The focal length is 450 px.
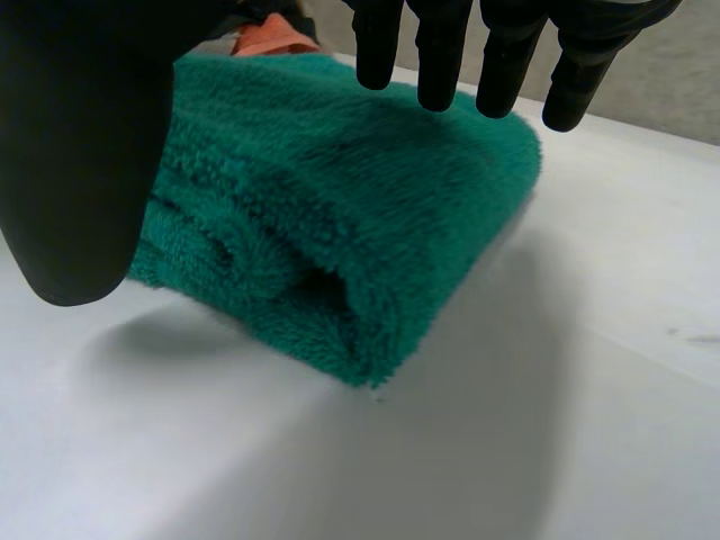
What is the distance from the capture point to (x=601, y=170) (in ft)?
1.06

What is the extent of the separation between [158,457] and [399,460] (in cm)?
5.8

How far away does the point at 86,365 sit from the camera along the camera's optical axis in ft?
0.42

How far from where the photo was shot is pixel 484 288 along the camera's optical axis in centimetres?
17.0

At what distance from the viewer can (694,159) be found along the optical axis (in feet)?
1.39

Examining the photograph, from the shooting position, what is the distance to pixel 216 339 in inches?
5.55

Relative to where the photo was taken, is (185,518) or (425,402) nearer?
(185,518)

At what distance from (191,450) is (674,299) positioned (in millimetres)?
184

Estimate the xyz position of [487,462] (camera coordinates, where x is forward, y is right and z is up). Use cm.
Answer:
(10.9, 3.3, -4.9)

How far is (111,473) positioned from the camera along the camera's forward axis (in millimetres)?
100

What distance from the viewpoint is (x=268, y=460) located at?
0.351 ft

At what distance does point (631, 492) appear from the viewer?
0.10 meters

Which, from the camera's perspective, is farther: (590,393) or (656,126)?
(656,126)

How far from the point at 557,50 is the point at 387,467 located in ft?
2.15

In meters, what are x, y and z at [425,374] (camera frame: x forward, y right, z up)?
(0.132, 0.021, -0.032)

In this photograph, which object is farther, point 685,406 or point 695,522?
point 685,406
